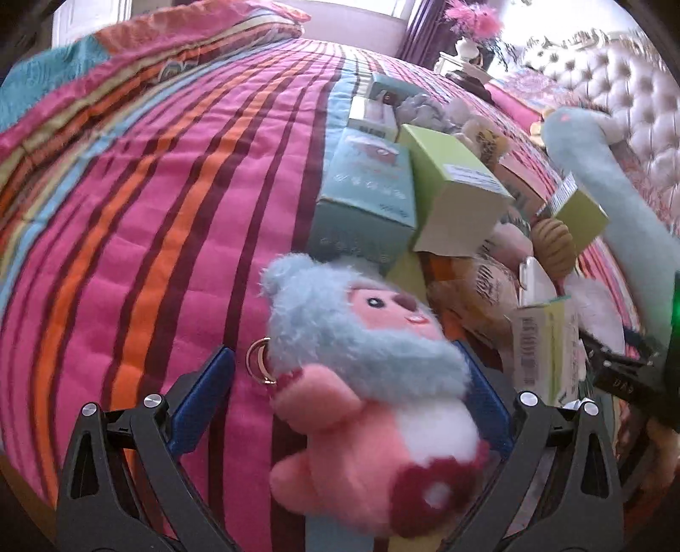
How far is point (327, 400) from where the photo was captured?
0.06 meters

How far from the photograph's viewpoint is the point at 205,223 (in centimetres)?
14.3

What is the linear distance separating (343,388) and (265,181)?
157 millimetres

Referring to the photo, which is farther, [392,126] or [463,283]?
[392,126]

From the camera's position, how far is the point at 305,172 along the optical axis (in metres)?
0.19

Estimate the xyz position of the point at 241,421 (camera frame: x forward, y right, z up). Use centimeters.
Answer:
(9.2, -4.2, -6.1)

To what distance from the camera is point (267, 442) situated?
8.9cm

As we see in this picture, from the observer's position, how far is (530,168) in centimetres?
39.9

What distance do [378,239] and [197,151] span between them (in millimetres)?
174

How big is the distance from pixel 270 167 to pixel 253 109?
12.7cm

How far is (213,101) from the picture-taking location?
0.796 feet

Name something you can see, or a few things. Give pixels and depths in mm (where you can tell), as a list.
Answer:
- gold ring (259, 361)
- fuzzy blue hood (365, 364): 70 mm

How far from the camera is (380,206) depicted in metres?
0.12

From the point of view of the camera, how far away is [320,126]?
0.24m

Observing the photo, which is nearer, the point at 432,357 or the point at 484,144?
the point at 432,357

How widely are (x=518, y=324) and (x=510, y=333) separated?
0.01 meters

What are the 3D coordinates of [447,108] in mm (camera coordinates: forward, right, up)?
(248, 129, 202)

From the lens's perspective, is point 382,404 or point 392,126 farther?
point 392,126
